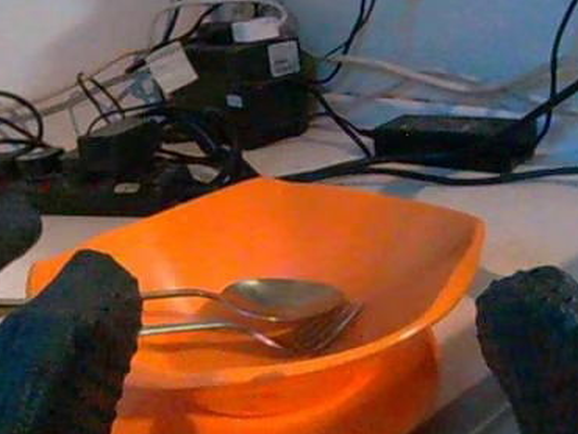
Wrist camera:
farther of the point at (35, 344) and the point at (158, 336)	The point at (158, 336).
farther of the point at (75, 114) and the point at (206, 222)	The point at (75, 114).
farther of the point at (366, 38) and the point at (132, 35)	The point at (132, 35).
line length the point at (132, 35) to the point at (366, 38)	0.323 metres.
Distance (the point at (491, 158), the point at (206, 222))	0.268 metres.
